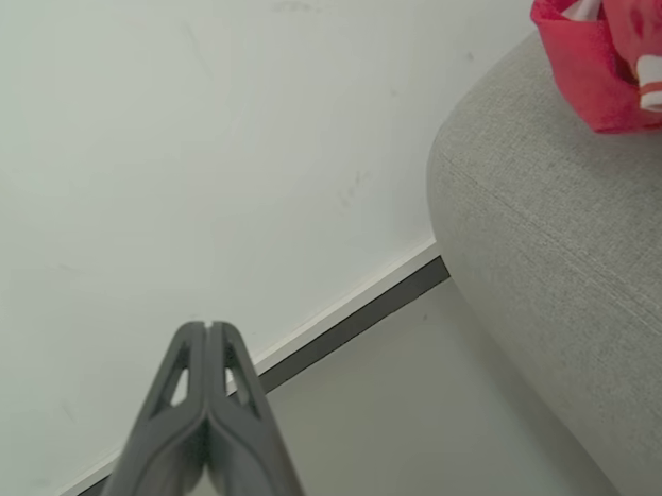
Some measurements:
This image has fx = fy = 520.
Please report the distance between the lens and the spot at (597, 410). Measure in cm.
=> The camera is 28.9 cm from the spot at (597, 410).
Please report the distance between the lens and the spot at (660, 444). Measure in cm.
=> The camera is 24.4 cm from the spot at (660, 444).
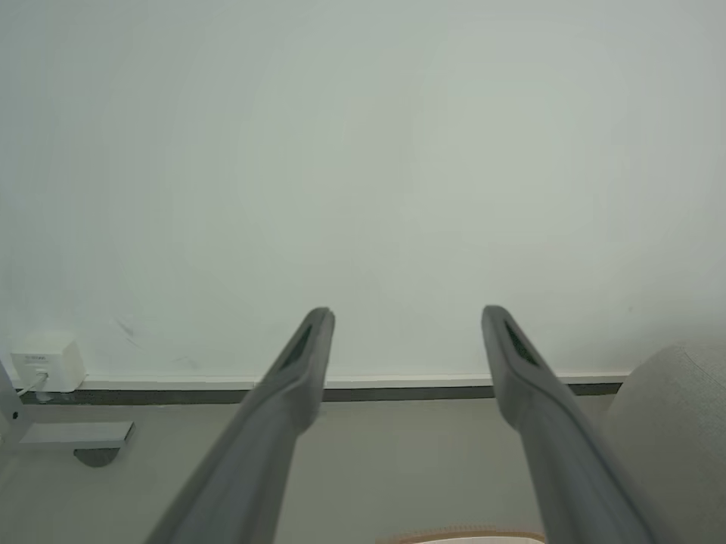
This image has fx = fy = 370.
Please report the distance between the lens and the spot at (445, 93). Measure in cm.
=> The camera is 55.5 cm from the spot at (445, 93).
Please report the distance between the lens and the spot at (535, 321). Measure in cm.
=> The camera is 75.2 cm from the spot at (535, 321).
